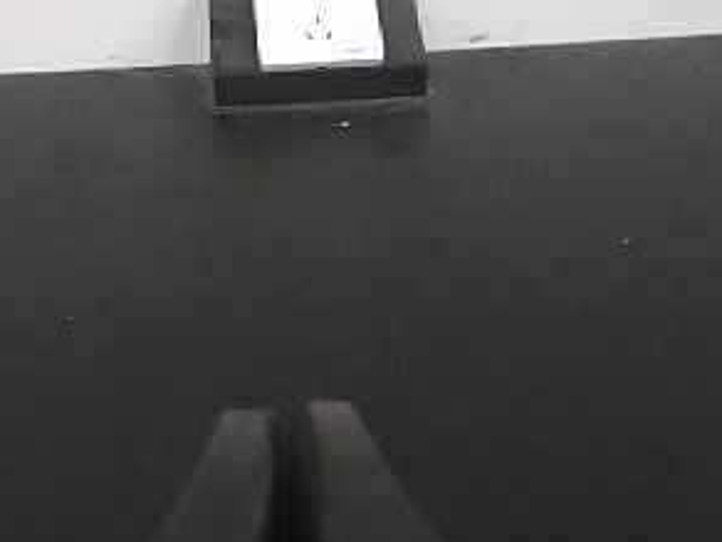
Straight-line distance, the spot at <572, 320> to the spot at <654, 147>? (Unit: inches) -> about 8.4 inches
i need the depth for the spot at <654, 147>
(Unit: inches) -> about 29.9 inches
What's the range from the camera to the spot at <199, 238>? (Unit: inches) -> about 25.8 inches
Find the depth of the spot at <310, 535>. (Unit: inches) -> about 3.8 inches
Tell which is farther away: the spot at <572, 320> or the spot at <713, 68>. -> the spot at <713, 68>
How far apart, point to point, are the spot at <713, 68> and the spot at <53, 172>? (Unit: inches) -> about 18.3 inches
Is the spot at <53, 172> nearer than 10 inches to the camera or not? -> no
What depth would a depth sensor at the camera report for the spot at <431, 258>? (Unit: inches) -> about 25.1 inches
